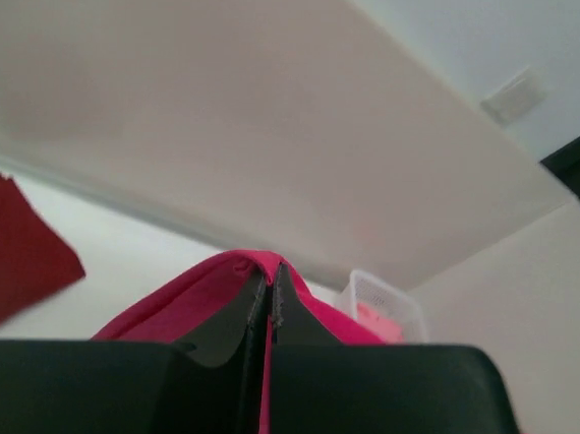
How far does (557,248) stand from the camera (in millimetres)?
873

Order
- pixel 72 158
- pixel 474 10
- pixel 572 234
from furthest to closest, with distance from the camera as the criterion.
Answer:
1. pixel 572 234
2. pixel 72 158
3. pixel 474 10

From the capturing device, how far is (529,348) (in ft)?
2.778

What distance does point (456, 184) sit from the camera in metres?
0.806

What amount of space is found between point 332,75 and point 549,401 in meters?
0.760

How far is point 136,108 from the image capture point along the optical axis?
2.039ft

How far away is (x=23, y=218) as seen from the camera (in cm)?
61.9

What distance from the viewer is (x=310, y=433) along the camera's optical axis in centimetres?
2.9

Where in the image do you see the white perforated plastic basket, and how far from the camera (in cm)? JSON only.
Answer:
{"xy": [369, 280], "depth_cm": 100.2}

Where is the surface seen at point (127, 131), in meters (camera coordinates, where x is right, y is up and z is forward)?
(-0.267, 0.140, 0.655)

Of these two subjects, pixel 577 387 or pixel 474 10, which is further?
pixel 577 387

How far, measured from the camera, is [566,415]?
75.5cm

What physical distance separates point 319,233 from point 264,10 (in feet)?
1.641

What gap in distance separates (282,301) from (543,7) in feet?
2.187

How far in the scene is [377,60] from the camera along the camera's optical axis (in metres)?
0.584

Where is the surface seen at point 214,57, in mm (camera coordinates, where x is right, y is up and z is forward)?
(-107, 225, 565)

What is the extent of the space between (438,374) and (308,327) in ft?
0.186
